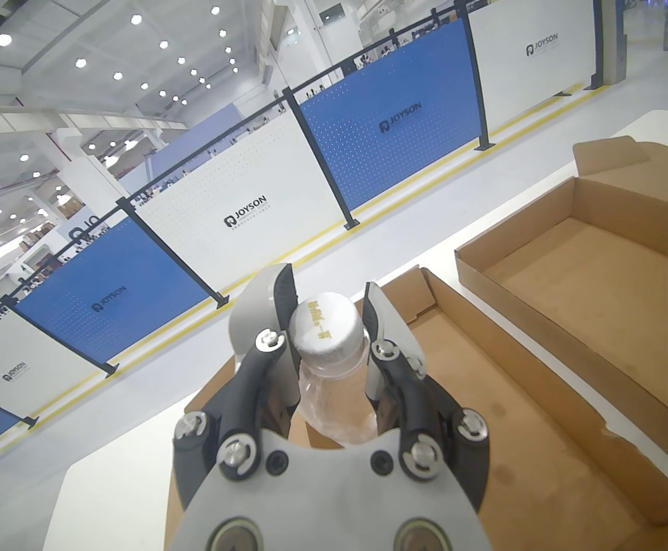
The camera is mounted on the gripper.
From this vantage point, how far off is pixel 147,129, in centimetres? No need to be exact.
313 cm
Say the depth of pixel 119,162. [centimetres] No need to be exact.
297 cm
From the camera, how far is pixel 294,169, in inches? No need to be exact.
81 in
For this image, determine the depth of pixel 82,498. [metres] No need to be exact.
0.40 m
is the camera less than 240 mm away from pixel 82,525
no
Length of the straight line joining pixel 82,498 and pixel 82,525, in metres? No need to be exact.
0.06 m
